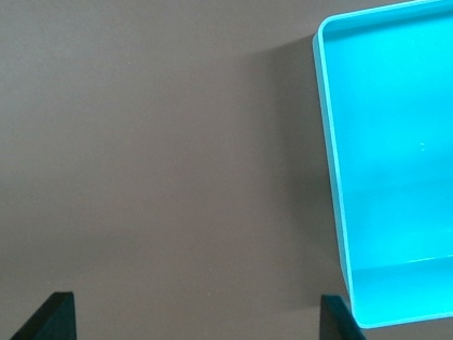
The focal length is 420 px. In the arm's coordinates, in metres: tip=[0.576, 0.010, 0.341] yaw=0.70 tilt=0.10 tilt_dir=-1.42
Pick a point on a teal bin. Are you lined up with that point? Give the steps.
Teal bin: pixel (445, 91)
Going straight down, the gripper lands at: (232, 143)
Offset right in the picture ≈ 0.247 m
Offset up in the picture ≈ 0.062 m
Picture right, in the arm's axes = (cos(yaw), sin(yaw)) = (cos(0.70), sin(0.70)) = (0.765, 0.644)
Picture up, in the arm's axes = (-sin(yaw), cos(yaw)) = (-0.644, 0.765)
Move = offset right * picture right + offset up * picture up = 0.247 * (0.765, 0.644) + 0.062 * (-0.644, 0.765) = (0.149, 0.206) m
Target = tip + move = (0.576, 0.010) + (0.149, 0.206) = (0.725, 0.216) m
Distance to move = sqrt(0.149^2 + 0.206^2) = 0.254 m
Lined up (within 0.02 m)? 0.254 >= 0.02, so no
